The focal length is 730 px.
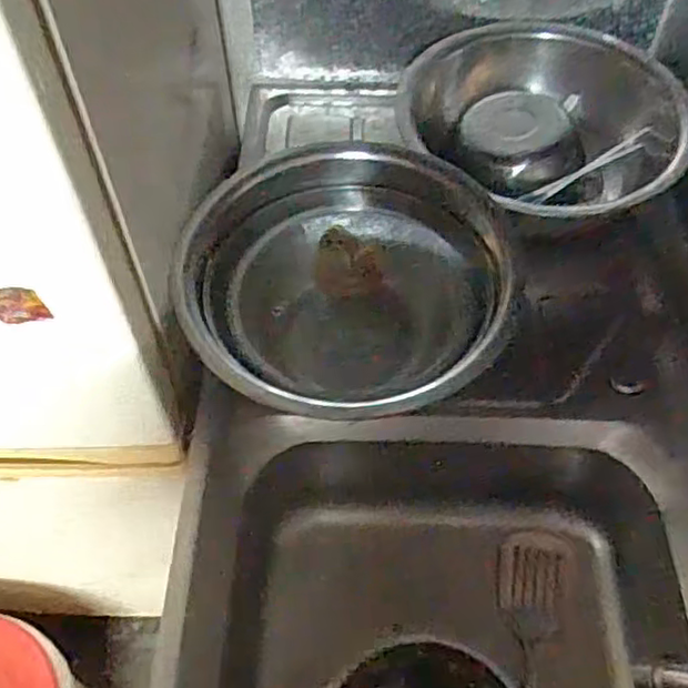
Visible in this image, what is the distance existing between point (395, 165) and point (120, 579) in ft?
3.202

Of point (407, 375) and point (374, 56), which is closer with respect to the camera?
point (407, 375)

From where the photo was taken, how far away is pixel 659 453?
724 millimetres

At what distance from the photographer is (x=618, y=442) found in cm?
75.2

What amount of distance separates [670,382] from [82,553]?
1061 millimetres

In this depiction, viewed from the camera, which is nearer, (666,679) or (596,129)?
(666,679)

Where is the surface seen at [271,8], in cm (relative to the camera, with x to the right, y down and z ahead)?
(-9.6, -44.5, 97.2)

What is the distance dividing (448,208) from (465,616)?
1.481 ft

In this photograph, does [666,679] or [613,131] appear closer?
[666,679]

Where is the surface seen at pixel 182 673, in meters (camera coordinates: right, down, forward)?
(-0.131, 0.268, 0.596)

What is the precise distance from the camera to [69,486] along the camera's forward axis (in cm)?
132.6

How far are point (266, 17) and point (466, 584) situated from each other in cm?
76.7

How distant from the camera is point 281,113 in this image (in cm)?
100.6

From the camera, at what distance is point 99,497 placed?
1.351 m

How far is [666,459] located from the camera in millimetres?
717

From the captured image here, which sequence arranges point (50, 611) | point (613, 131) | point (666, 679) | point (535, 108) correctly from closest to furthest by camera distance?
point (666, 679) < point (535, 108) < point (613, 131) < point (50, 611)

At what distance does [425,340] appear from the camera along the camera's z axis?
0.786 m

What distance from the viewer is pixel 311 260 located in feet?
2.631

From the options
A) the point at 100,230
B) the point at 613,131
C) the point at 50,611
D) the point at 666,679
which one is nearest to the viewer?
the point at 666,679

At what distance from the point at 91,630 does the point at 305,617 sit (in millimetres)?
736

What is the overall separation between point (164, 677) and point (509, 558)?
0.417 m

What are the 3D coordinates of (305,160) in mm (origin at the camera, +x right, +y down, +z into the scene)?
(-42, -200, 798)

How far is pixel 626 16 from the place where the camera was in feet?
3.164
